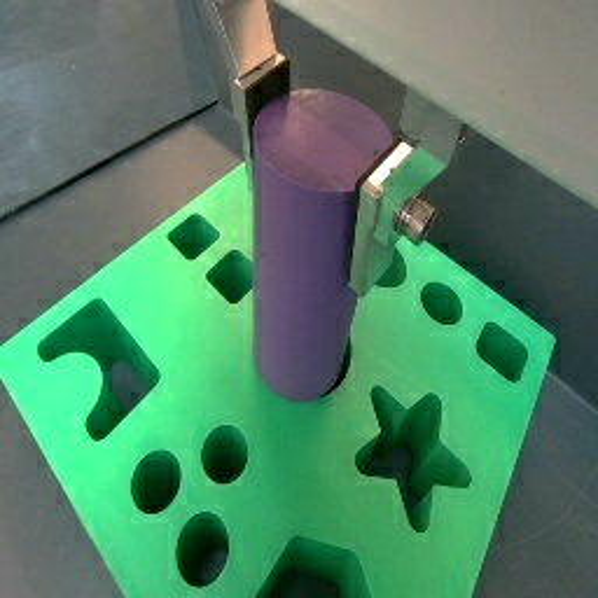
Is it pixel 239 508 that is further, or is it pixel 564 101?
pixel 239 508

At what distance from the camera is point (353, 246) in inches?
5.06

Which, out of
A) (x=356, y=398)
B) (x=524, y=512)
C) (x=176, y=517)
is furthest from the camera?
(x=524, y=512)

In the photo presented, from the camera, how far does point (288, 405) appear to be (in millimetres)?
186

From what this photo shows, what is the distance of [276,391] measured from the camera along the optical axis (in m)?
0.183

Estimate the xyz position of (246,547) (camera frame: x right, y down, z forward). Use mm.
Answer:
(-19, 79, 152)

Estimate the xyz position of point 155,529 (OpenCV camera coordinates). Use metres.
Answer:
(-0.058, 0.073, 0.153)

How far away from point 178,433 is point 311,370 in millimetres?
69

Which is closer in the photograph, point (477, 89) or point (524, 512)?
point (477, 89)

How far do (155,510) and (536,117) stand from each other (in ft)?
0.653

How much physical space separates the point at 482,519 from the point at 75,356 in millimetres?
209

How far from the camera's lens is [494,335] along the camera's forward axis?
0.747 ft

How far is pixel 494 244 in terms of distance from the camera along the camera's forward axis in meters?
0.272

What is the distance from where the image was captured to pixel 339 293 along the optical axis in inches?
5.59

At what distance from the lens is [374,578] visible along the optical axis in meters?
0.150

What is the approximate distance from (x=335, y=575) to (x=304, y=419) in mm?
58

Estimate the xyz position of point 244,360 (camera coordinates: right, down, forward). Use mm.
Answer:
(-26, 25, 197)

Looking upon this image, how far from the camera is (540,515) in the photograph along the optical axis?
0.712 ft

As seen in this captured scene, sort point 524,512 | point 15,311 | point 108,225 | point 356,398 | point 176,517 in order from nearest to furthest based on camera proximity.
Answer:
point 176,517, point 356,398, point 524,512, point 15,311, point 108,225

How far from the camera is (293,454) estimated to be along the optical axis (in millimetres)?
174

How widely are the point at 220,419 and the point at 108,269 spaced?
0.105 m

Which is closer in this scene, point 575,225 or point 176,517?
point 176,517

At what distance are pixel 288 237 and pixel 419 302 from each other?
130 mm
